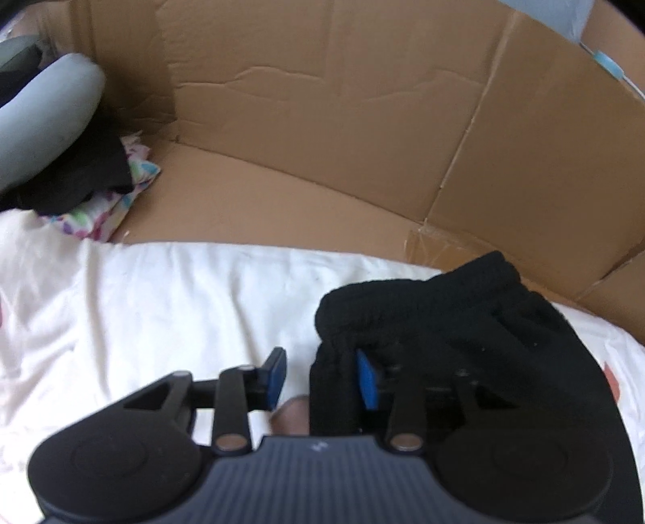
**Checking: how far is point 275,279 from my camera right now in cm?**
Roughly 20.0 centimetres.

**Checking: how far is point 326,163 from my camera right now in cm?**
Roughly 25.9 centimetres.

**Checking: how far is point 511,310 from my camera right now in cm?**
Roughly 16.3 centimetres.

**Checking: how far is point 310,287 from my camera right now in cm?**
Roughly 20.1 centimetres.

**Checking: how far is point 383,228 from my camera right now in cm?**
Roughly 26.9 centimetres.

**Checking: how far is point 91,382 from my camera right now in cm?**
Roughly 14.6 centimetres.

